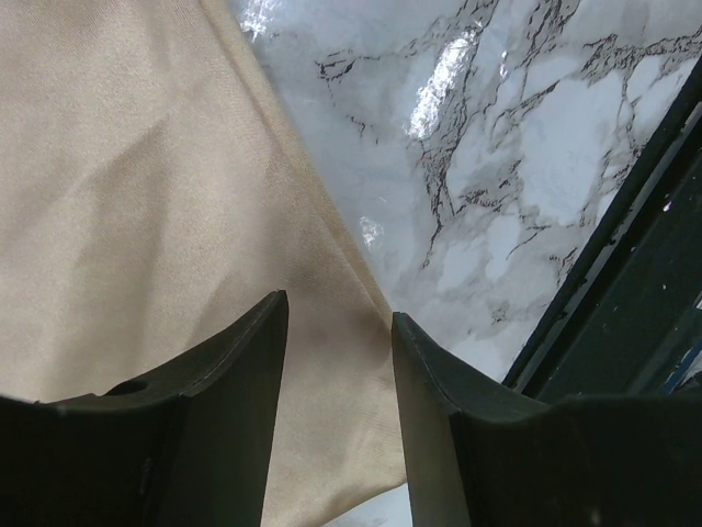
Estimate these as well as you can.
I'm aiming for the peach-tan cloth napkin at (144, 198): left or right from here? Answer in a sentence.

Aligning the TCP with the peach-tan cloth napkin at (144, 198) requires a shift to the left.

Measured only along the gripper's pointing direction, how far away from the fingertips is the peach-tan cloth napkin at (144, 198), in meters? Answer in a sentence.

The forward offset of the peach-tan cloth napkin at (144, 198) from the gripper's fingertips along the gripper's axis is 0.031 m.

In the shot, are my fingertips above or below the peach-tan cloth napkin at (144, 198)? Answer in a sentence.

In the shot, the fingertips are below the peach-tan cloth napkin at (144, 198).

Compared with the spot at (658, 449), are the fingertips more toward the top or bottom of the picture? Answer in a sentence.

The fingertips are nearer the top of the picture than the spot at (658, 449).

